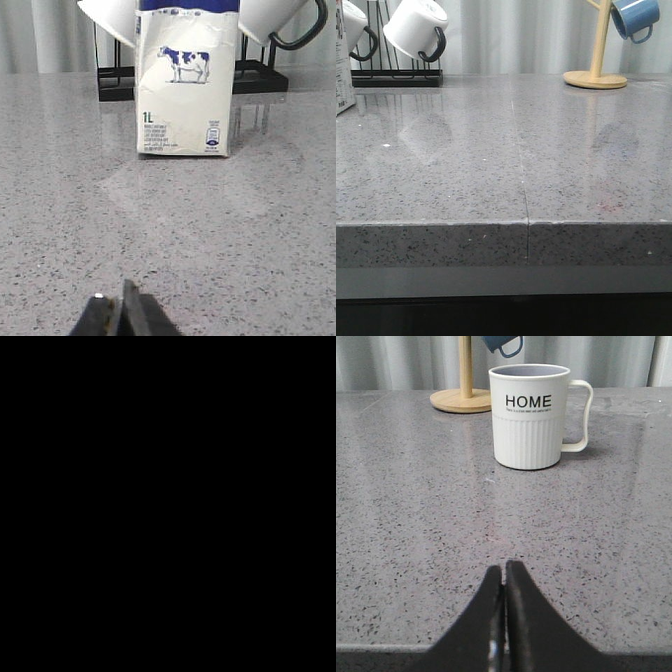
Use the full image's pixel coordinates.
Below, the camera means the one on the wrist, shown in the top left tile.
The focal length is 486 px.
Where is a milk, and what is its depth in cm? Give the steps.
Position in the image: (184, 85)
Opposite edges: (135, 79), (233, 79)
Size in the image = 233 − 135 = 98 px
Actual size ≈ 7.2 cm
Depth = focal length × actual size / size in the image = 486 × 7.2 / 98 = 35.7 cm
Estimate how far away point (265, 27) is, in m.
0.53
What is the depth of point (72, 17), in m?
0.72
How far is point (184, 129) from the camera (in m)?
0.38
